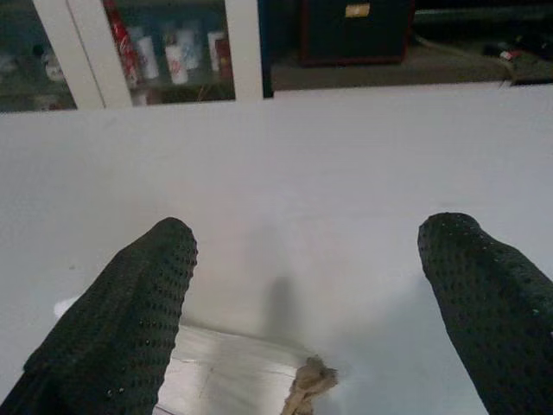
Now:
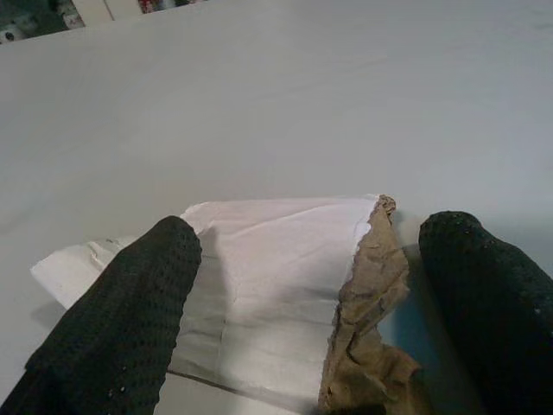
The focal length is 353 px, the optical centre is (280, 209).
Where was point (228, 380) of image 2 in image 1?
out of view
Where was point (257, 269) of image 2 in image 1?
out of view
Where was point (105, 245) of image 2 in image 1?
out of view
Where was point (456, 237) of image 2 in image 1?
on the gripper
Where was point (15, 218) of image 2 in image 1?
out of view
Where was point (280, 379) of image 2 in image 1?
out of view
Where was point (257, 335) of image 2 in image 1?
out of view
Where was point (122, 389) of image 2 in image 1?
on the gripper
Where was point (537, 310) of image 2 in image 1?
on the gripper
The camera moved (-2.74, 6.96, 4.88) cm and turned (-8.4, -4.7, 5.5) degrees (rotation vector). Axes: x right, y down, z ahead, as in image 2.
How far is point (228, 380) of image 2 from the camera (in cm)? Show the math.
In image 1: out of view, so can't triangulate
Depth by eye ≈ 8.4 cm
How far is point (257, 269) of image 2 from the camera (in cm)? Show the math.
In image 1: out of view, so can't triangulate
Depth by eye ≈ 9.9 cm
